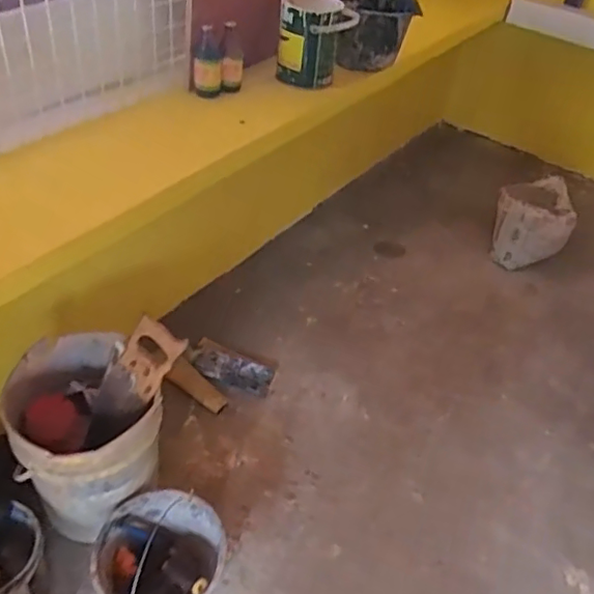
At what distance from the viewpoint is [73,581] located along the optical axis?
1.32 metres

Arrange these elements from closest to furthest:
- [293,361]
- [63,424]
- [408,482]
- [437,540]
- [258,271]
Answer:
[63,424] → [437,540] → [408,482] → [293,361] → [258,271]

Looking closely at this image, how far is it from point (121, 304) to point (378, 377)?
33.35 inches

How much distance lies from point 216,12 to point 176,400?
102.7 centimetres

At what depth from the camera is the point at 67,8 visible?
1181 millimetres

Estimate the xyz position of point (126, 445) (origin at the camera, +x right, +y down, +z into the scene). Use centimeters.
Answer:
(-33.5, 29.2, 115.1)

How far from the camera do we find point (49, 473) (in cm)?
113.7

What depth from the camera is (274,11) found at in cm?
153.5

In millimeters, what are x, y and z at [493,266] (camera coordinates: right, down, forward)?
(789, -121, 2341)

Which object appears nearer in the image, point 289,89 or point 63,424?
point 63,424

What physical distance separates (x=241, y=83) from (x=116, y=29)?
36.9 cm

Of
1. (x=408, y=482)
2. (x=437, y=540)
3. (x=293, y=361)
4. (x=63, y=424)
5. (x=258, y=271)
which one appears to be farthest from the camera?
(x=258, y=271)

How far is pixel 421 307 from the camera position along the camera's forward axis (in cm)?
214.5

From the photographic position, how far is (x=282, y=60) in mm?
1590

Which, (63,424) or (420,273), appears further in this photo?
(420,273)

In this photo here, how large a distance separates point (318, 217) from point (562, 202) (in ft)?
3.21

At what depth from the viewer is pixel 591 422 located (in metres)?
1.78

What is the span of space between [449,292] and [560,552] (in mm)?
975

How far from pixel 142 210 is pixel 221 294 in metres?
0.82

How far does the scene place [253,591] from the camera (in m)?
1.33

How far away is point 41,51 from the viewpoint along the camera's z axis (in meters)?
1.18

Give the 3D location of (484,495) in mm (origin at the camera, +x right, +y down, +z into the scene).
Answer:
(479, 505, 1493)

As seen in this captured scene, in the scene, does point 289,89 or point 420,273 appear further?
point 420,273
